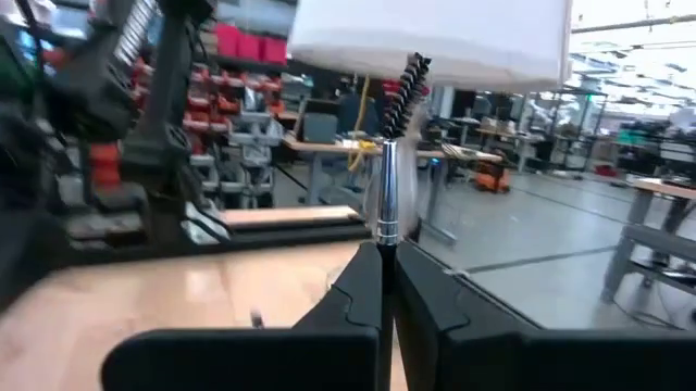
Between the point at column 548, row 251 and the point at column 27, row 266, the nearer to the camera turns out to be the point at column 27, row 266.
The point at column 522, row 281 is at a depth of 2.34 metres.
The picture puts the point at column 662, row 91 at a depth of 4.50 metres.
